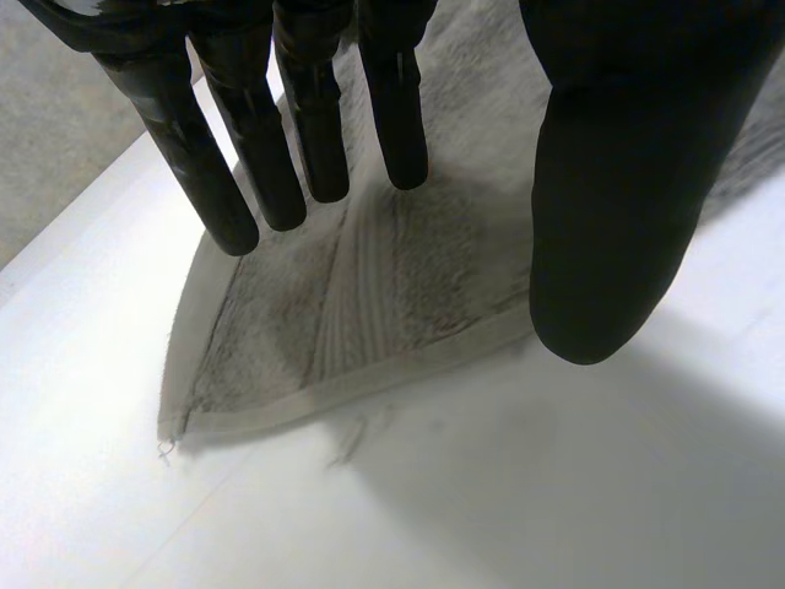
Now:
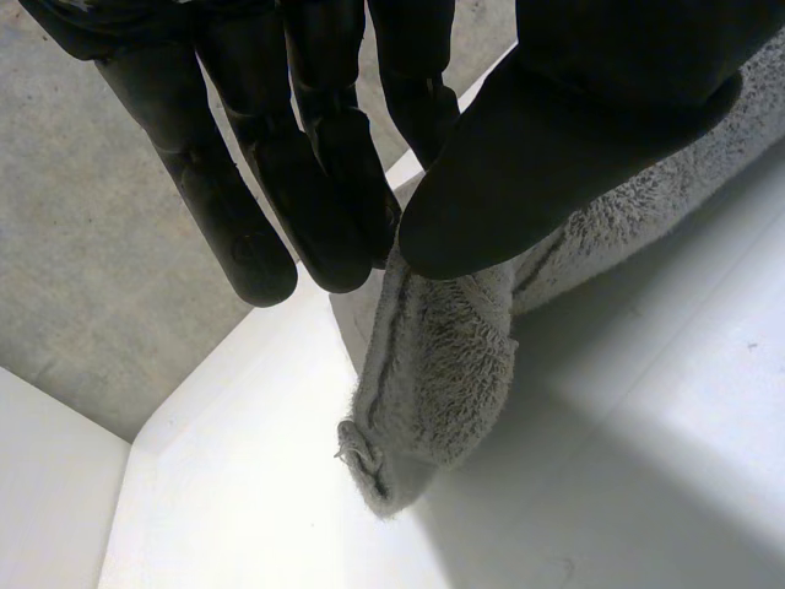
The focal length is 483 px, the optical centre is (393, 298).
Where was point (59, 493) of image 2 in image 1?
out of view
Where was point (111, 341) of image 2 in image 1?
out of view
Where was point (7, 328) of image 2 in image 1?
out of view
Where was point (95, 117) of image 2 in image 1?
out of view
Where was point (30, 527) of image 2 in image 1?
out of view
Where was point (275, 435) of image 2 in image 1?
[133, 271]
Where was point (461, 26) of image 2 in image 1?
out of view
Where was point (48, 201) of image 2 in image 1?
out of view
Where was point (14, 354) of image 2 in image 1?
out of view
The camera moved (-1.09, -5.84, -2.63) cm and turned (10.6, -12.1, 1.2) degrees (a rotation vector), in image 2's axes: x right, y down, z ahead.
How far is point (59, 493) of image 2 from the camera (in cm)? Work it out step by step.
In image 1: out of view, so can't triangulate
Estimated depth ≈ 47.7 cm
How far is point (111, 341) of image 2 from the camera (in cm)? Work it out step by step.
In image 1: out of view, so can't triangulate
Estimated depth ≈ 61.5 cm
